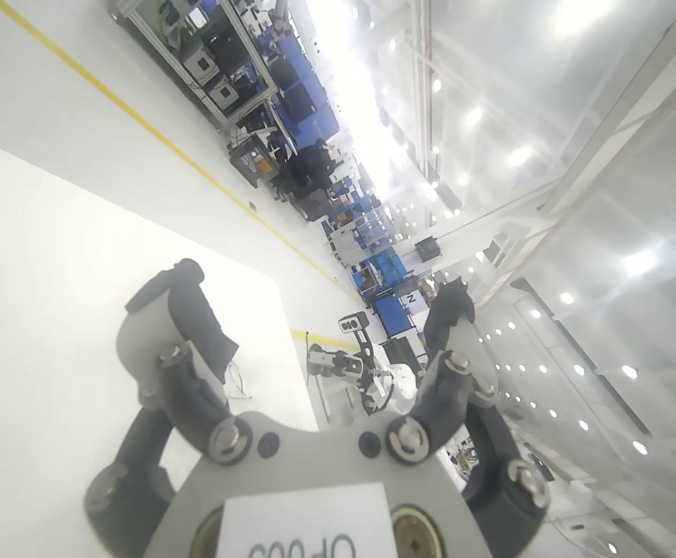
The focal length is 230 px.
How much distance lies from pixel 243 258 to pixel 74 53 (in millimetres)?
1646

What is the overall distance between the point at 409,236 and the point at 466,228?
141.3cm

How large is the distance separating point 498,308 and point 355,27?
6.908 m

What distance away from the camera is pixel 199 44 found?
7.835 ft

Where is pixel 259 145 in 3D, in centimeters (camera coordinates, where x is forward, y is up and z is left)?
(297.0, 166.6, 82.6)

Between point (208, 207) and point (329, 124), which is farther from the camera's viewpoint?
point (329, 124)

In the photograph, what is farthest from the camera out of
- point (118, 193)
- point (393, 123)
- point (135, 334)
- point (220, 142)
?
point (393, 123)

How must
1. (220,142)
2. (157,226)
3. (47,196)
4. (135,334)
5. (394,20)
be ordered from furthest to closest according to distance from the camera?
(394,20) > (220,142) > (157,226) > (47,196) > (135,334)

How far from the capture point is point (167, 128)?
79.43 inches

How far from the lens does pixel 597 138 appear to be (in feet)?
10.319

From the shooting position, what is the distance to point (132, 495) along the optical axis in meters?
0.061

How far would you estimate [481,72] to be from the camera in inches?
153.79

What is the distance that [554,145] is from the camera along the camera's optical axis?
3631mm

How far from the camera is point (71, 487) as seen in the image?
0.262 m

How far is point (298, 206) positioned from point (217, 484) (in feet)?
15.039

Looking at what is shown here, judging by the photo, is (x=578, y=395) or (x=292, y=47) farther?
(x=578, y=395)

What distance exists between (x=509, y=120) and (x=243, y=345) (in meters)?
5.509

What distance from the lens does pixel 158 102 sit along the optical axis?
2087mm

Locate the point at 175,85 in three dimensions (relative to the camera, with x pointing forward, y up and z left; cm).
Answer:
(248.9, 202.6, 158.0)

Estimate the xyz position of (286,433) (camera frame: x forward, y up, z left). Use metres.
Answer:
(0.060, -0.040, 0.010)

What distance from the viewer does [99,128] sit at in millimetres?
1408

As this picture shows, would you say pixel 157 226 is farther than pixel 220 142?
No

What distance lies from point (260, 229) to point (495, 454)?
287.8 cm
